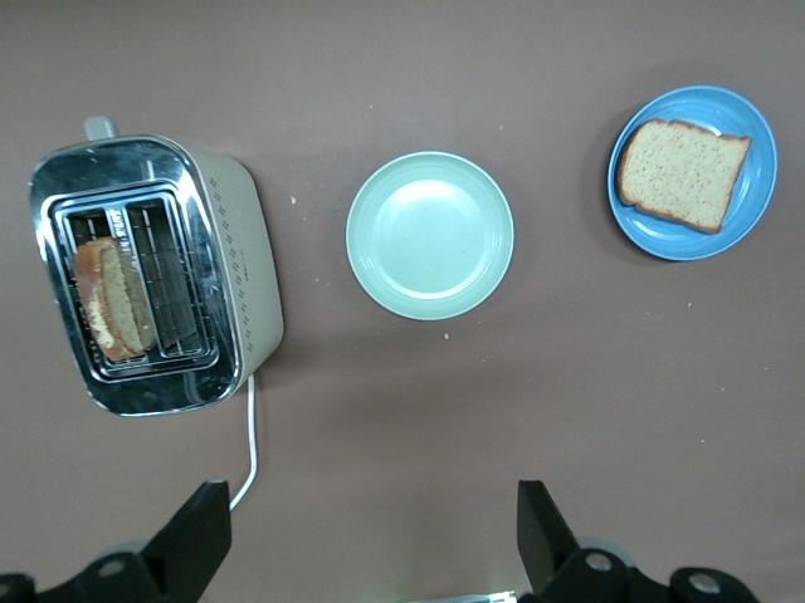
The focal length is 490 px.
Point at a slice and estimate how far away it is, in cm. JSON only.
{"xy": [686, 173], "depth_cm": 56.4}
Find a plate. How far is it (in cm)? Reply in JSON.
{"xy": [696, 249], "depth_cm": 58.9}
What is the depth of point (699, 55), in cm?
56.2
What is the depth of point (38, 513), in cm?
67.7
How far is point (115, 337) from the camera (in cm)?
39.6
